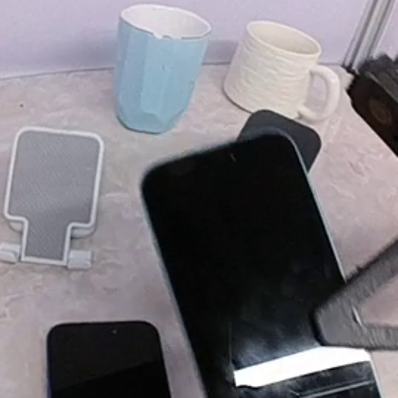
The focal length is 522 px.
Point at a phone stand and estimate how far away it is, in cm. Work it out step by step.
Position in the image: (50, 191)
Edge pixels: (41, 265), (57, 130)
Size in pixels = √((57 - 41)² + (265 - 130)²) = 136 px
True size ≈ 9.6 cm
Depth = focal length × true size / size in pixels = 522 × 9.6 / 136 = 36.8 cm
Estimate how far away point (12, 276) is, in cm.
34.7
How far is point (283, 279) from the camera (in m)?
0.210
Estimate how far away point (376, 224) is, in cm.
47.8
